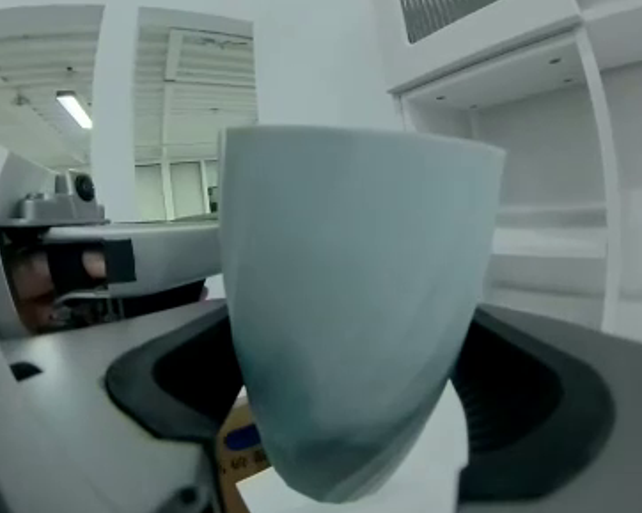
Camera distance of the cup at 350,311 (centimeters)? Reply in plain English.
The range from the camera to the cup at 350,311 is 5.1 centimeters.

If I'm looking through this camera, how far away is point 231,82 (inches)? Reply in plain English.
Point 231,82 sits 99.8 inches from the camera.

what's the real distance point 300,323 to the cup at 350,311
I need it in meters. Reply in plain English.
The distance from point 300,323 to the cup at 350,311 is 0.011 meters.

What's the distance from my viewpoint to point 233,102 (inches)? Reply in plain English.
Point 233,102 is at a depth of 119.9 inches.

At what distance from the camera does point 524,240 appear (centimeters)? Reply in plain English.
Relative to the camera, point 524,240 sits at a depth of 30.3 centimeters.

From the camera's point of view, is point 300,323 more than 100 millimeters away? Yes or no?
No

